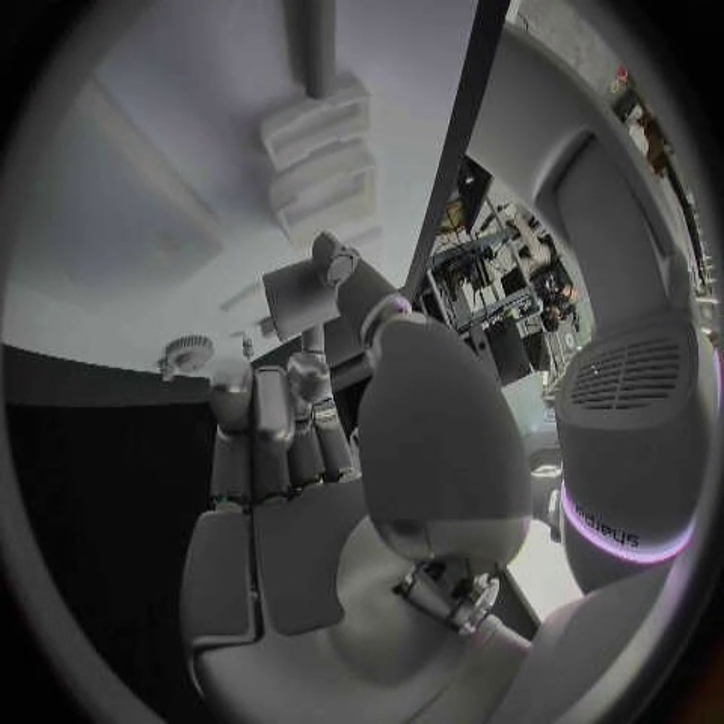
**What's the z-distance of pixel <362, 239> from the camera?
a) 17.6 cm
b) 25.8 cm**
a

**Can you tell me which is farther away, pixel <216, 202> or pixel <472, 172>?
a) pixel <216, 202>
b) pixel <472, 172>**
b

**Distance of pixel <239, 171> from the lens?
a) 8.1 cm
b) 14.9 cm
c) 4.3 cm**
a

**I need the actual distance from pixel <204, 337> to pixel <239, 171>, not the on-screen one.
a) 10.2 cm
b) 3.9 cm
c) 6.3 cm
d) 16.6 cm**
d

**Camera-to-pixel <199, 288> range?
a) 13.3 cm
b) 9.4 cm**
a

**depth check: pixel <204, 337> vs pixel <261, 249>, which is farther
a) pixel <204, 337>
b) pixel <261, 249>**
a

**What is the direct line distance between pixel <261, 249> and pixel <199, 288>?
a) 6.0 cm
b) 3.1 cm**
a

